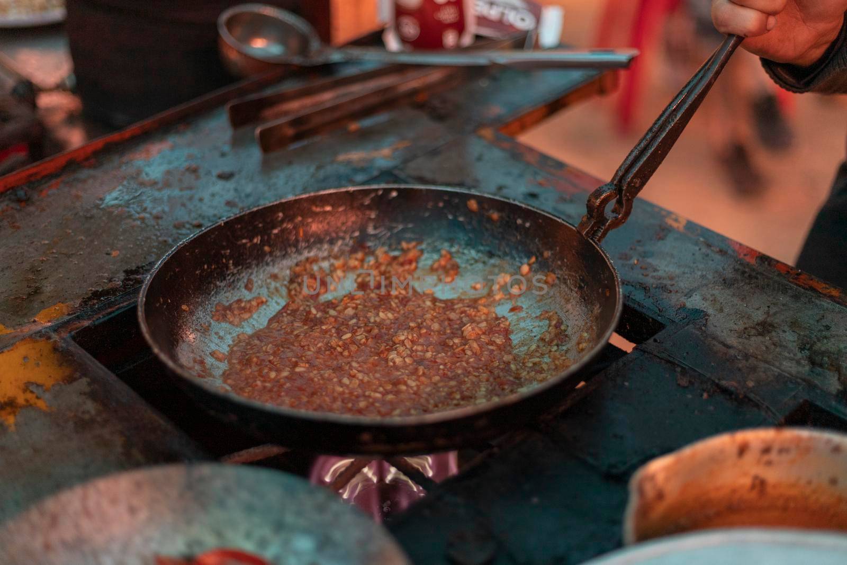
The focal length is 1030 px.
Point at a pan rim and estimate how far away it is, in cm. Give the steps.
Location: (377, 421)
Edges: (143, 330), (614, 330)
Apparent size = 614 - 143 = 471 px
True size ≈ 24.0 cm
Distance = focal length * true size / apparent size = 1030 * 24.0 / 471 = 52.5 cm
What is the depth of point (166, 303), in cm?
63.7
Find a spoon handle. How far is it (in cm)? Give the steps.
Location: (490, 57)
Edges: (317, 57), (633, 57)
Apparent size = 633 - 317 = 316 px
True size ≈ 26.8 cm
Distance = focal length * true size / apparent size = 1030 * 26.8 / 316 = 87.4 cm
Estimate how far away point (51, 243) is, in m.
0.733
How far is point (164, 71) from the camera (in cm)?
105.0
